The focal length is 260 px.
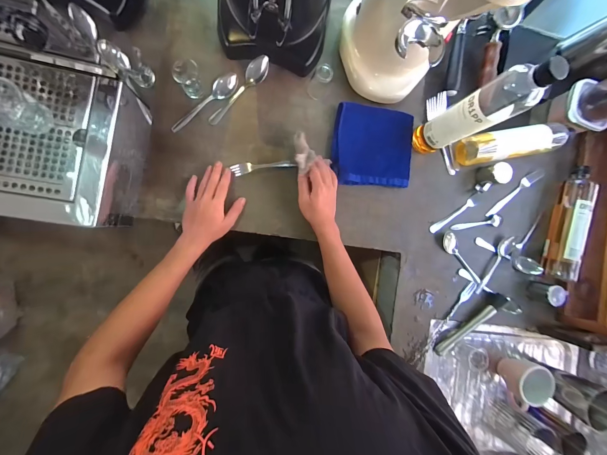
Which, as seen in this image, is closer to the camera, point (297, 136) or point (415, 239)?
point (297, 136)

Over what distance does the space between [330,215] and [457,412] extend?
0.590 meters

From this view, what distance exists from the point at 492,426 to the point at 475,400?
6.5cm

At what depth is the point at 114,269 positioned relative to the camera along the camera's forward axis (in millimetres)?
1358

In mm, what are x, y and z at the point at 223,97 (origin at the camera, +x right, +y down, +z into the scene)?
(-161, -260, 515)

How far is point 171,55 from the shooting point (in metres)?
0.508

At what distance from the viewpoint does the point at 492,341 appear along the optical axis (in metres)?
0.650

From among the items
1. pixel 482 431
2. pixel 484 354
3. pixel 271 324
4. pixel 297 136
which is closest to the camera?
pixel 271 324

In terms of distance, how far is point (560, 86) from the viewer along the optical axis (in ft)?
2.065

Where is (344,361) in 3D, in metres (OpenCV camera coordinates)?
(0.044, 0.145, 0.277)

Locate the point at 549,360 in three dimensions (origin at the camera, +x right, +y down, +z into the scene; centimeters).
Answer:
(67.4, 36.4, 70.4)

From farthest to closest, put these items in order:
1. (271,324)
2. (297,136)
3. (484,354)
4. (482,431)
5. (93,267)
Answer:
(93,267)
(482,431)
(484,354)
(297,136)
(271,324)

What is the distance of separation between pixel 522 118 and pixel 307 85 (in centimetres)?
56.5

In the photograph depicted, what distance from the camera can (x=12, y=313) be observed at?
1.192m

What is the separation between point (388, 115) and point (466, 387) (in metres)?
0.680

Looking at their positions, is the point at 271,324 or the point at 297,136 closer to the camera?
the point at 271,324

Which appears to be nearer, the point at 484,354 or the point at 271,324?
the point at 271,324

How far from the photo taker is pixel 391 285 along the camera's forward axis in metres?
0.615

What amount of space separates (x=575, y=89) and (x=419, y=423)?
793mm

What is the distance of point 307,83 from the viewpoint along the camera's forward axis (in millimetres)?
552

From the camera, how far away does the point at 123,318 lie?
0.369 m

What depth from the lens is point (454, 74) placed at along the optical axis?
57.7 centimetres

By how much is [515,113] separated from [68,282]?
1.787m
